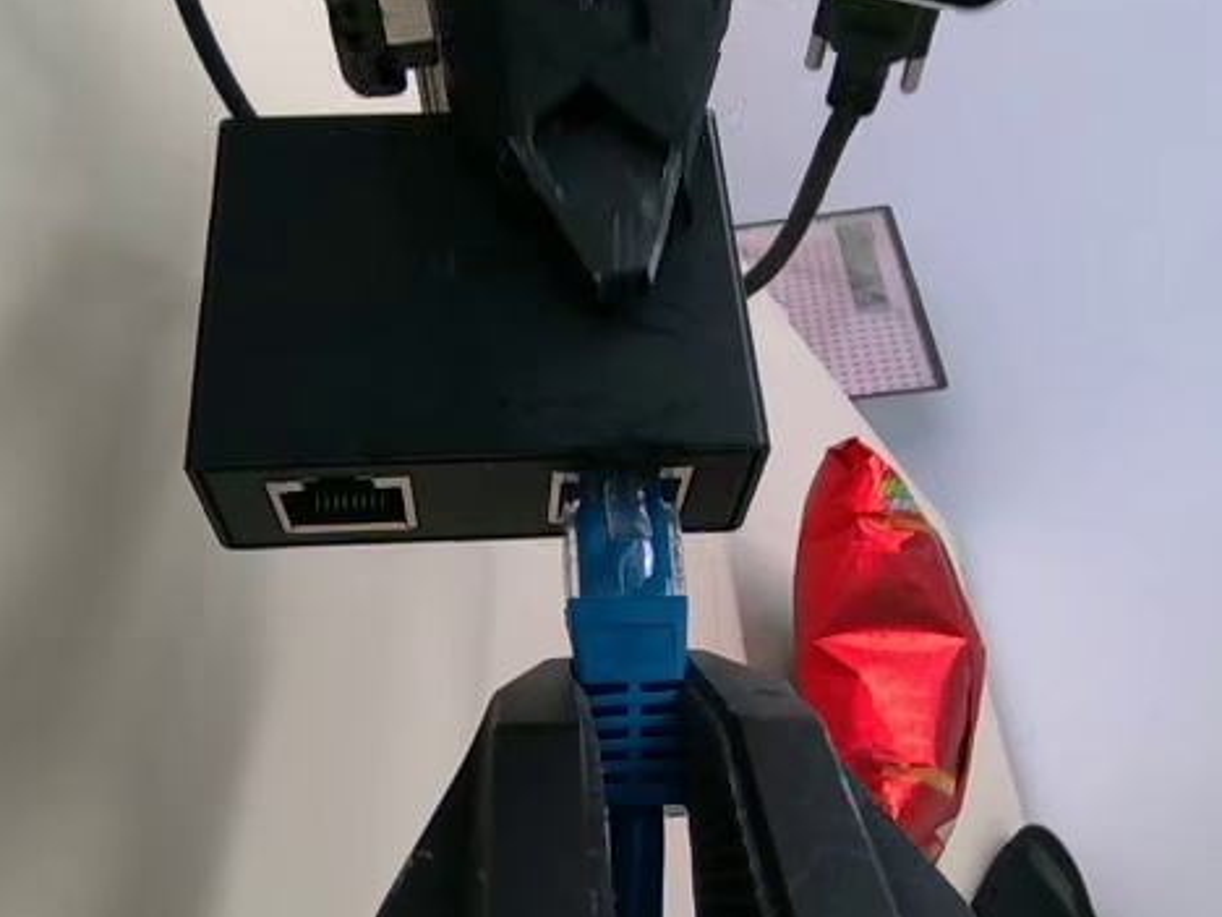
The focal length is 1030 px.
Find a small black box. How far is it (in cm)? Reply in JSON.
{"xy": [408, 361], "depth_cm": 10.8}
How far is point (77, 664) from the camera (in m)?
0.186
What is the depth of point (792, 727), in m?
0.080
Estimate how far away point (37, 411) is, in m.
0.202
